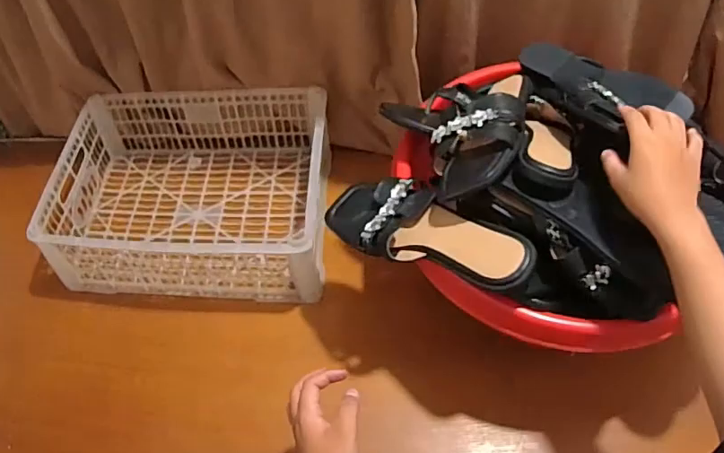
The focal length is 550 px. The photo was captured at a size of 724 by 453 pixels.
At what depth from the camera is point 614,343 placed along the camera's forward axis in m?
0.536

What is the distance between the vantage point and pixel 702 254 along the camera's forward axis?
0.388m

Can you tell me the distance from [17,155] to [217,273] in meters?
0.676

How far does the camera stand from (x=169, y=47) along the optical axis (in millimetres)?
814

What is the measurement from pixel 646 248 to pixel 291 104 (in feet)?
1.980

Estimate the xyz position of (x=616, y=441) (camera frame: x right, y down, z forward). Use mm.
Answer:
(323, 297, 638)

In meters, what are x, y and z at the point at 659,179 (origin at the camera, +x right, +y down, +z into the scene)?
(0.257, -0.036, 0.430)

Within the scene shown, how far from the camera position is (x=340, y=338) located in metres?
0.766

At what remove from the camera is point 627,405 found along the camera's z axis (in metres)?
0.665

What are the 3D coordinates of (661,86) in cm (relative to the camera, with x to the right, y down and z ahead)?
(45.6, -20.7, 73.6)

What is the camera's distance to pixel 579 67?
2.258 ft

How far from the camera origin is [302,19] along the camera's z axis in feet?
2.435

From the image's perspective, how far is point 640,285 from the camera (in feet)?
1.587

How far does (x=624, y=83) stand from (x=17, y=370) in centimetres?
101.9

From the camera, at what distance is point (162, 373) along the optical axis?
727 millimetres
